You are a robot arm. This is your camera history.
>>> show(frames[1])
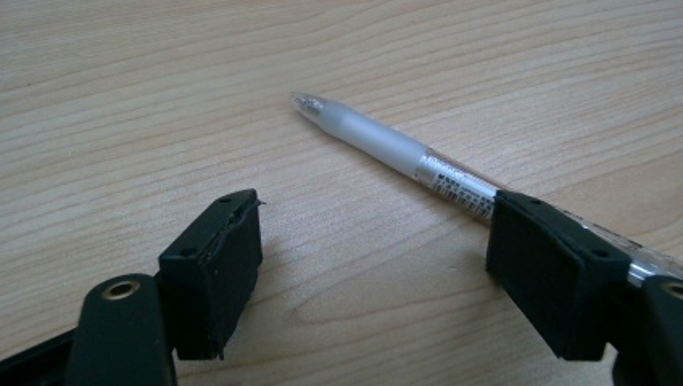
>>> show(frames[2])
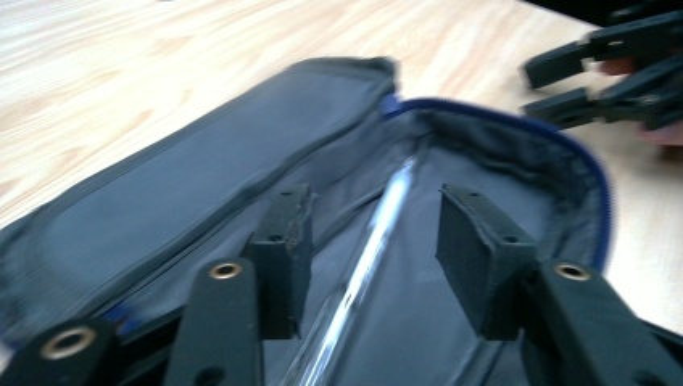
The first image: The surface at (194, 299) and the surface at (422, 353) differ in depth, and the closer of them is the surface at (194, 299).
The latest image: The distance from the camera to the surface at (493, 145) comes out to 196 mm.
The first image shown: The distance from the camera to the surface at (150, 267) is 107 mm.
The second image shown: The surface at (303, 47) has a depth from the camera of 299 mm.
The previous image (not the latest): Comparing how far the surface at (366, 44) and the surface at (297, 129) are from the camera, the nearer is the surface at (297, 129).
